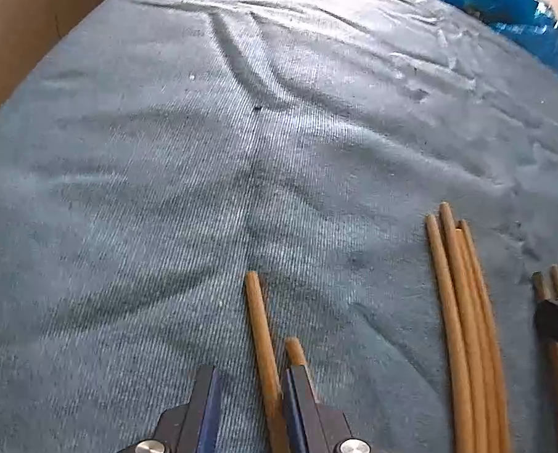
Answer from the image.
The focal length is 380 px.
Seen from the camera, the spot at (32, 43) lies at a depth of 89.8 centimeters.
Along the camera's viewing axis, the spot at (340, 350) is 13.7 centimeters out.
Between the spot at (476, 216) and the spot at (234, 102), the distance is 14.7 centimeters.
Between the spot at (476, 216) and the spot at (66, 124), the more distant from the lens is the spot at (476, 216).
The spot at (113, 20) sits 21.7 centimeters from the camera.
